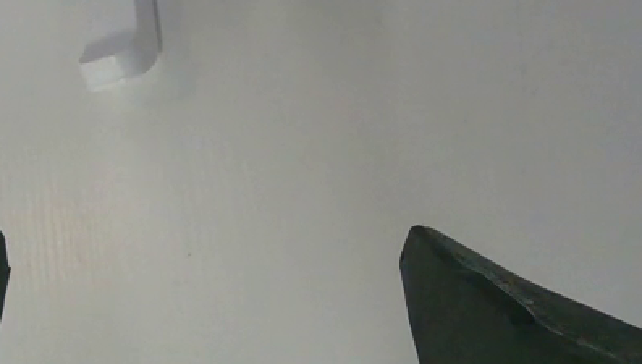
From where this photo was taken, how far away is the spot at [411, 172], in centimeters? Roughly 28.1 centimeters from the viewpoint.
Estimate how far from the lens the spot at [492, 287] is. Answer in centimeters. The spot at [492, 287] sits about 11.1 centimeters away.
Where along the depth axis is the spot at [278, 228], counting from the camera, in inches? I'd estimate 11.4 inches.
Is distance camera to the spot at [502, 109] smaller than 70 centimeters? yes
